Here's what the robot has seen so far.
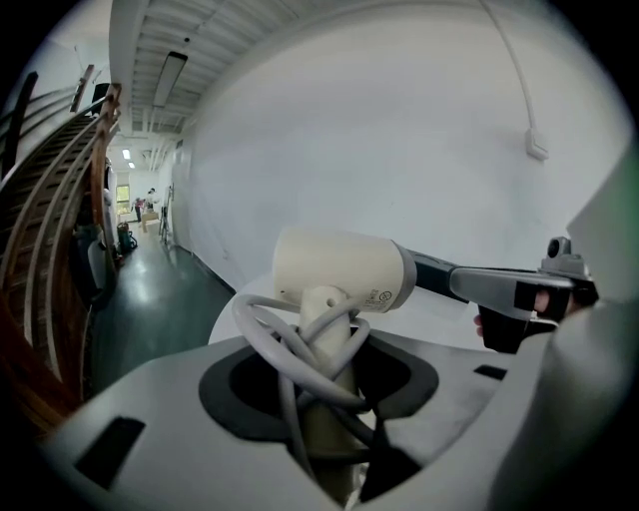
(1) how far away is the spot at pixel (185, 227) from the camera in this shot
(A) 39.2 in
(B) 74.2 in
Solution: (B) 74.2 in
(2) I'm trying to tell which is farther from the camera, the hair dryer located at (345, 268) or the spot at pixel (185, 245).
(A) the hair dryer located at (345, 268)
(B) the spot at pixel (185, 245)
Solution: (B) the spot at pixel (185, 245)
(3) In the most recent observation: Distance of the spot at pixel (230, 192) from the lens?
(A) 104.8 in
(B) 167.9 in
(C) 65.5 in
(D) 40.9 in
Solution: (D) 40.9 in
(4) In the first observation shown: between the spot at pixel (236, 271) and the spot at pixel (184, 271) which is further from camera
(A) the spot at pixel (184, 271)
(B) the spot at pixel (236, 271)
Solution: (A) the spot at pixel (184, 271)
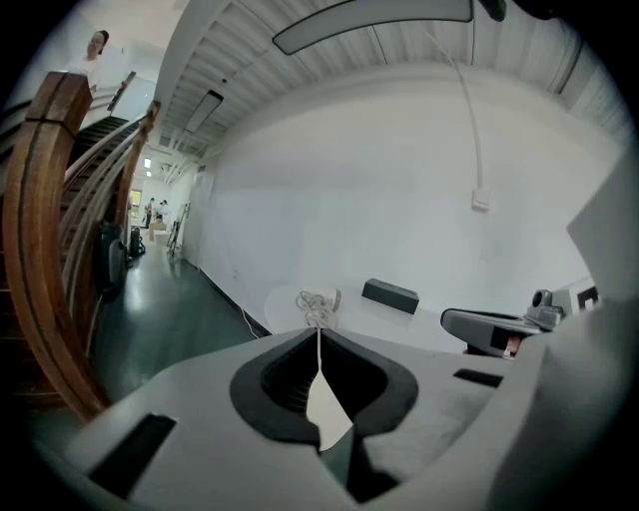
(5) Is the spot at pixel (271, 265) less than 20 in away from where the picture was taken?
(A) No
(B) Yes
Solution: (A) No
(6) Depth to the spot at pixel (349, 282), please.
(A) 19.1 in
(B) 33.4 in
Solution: (B) 33.4 in
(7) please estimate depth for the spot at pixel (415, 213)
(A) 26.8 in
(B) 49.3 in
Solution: (A) 26.8 in
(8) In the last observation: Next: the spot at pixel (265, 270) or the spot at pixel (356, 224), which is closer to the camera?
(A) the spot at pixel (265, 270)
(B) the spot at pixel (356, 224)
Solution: (B) the spot at pixel (356, 224)
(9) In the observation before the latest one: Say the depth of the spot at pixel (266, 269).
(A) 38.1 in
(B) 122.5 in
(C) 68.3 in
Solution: (A) 38.1 in
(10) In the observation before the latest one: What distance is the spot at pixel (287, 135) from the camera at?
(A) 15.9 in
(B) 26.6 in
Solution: (B) 26.6 in
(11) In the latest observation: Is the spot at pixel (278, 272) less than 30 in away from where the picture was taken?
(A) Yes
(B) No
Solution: (B) No
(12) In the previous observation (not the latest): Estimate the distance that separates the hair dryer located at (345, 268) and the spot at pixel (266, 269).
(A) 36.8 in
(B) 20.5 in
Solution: (A) 36.8 in
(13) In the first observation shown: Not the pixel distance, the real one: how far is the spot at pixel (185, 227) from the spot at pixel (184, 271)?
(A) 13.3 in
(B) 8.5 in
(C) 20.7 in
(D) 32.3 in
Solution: (D) 32.3 in
